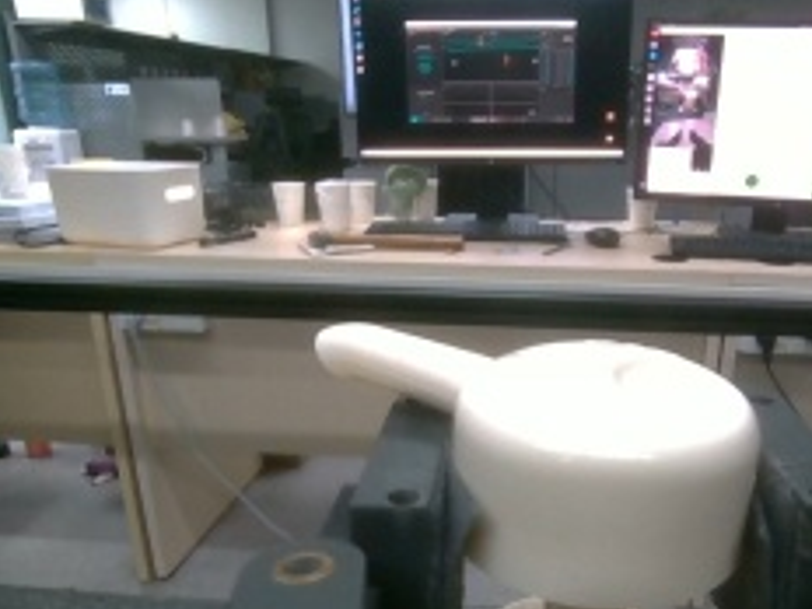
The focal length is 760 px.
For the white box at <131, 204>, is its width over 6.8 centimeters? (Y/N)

Y.

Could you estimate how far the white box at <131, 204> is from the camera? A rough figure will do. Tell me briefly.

142 centimeters, roughly.

